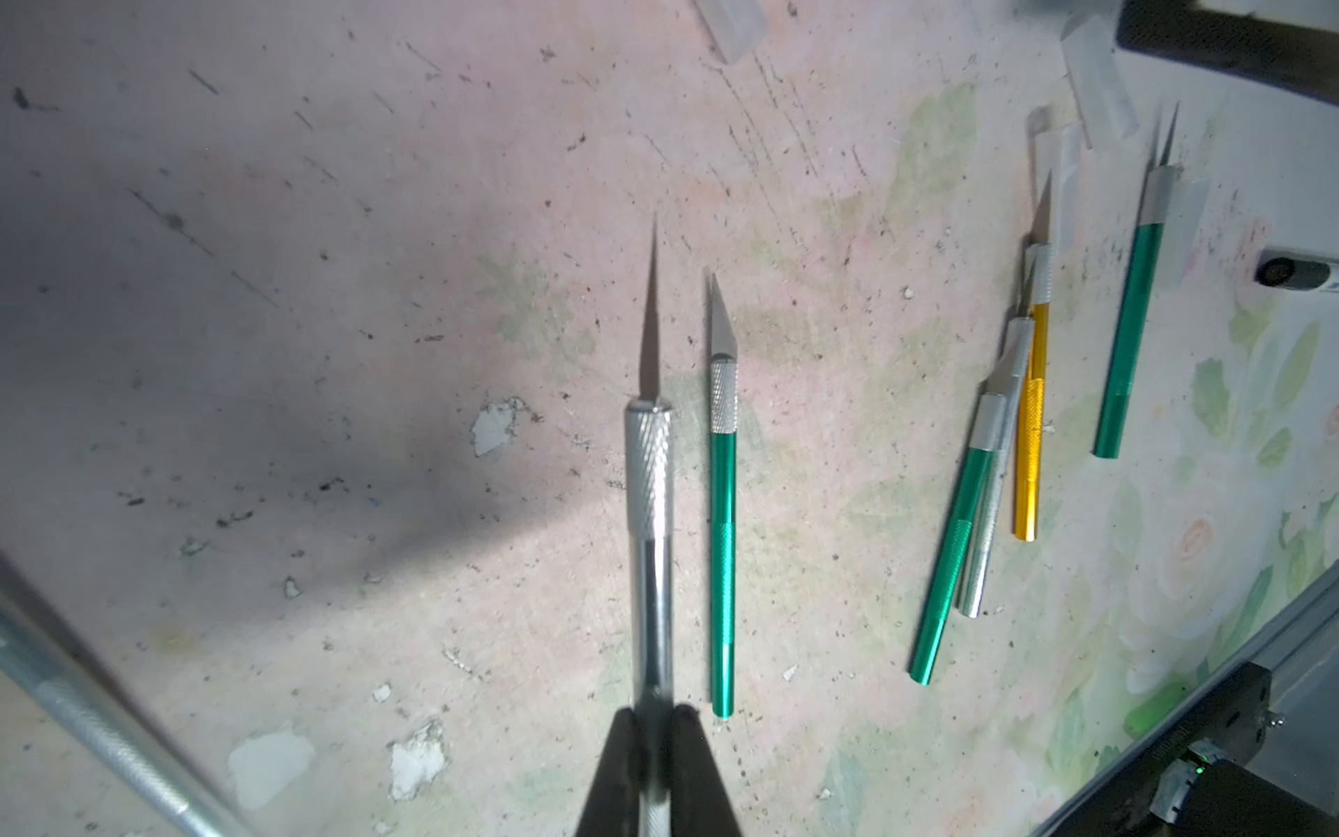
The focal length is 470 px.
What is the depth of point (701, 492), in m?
0.149
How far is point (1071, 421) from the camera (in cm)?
20.5
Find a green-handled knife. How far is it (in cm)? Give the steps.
Position in the image: (722, 335)
Endpoints: (722, 300), (725, 717)
Size in the image = sqrt((725 - 722)^2 + (717 - 300)^2) = 417 px
Actual size ≈ 12.8 cm
Distance = focal length * actual size / size in the image = 470 * 12.8 / 417 = 14.4 cm
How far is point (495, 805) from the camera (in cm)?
14.4
